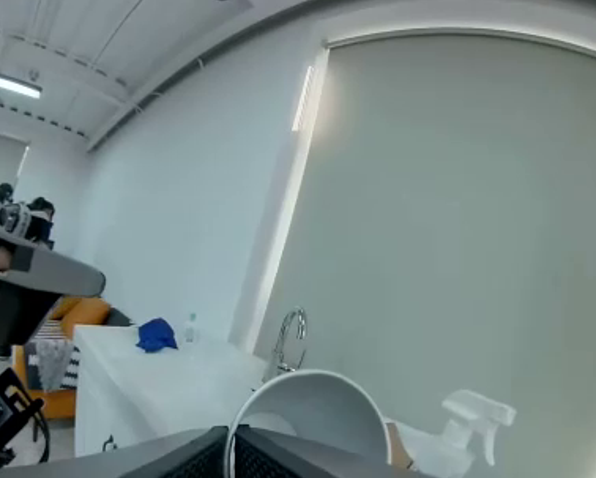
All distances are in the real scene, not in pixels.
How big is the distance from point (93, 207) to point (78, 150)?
5.798 feet

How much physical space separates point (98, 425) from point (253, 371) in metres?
0.530

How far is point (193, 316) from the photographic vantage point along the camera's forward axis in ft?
2.702

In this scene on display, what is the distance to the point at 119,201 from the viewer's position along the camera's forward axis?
6.165 ft

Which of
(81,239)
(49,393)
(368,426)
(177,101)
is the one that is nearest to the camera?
(368,426)

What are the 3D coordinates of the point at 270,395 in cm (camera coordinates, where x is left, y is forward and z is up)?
(1.0, 9.6, -7.4)

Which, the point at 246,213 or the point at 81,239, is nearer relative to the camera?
the point at 246,213

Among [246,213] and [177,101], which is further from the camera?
[177,101]

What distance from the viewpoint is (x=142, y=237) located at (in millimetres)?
1439

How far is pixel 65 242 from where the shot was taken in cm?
269.8

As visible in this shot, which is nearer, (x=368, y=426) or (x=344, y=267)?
(x=368, y=426)

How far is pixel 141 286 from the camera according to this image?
1.265m

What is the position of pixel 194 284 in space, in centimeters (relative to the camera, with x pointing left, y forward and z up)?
(48.5, 103.0, -20.3)

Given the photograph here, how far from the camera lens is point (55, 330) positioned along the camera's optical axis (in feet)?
3.352

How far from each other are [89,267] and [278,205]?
36.99 inches

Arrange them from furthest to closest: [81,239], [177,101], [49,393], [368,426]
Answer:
[81,239] → [177,101] → [49,393] → [368,426]

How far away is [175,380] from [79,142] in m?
4.679

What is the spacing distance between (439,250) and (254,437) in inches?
35.64

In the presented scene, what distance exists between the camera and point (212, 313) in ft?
3.016

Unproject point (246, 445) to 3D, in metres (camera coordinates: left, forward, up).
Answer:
(0.016, 0.070, -0.083)

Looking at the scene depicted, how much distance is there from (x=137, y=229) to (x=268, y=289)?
1190mm

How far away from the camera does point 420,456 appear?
399 millimetres

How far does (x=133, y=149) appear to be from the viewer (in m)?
2.088
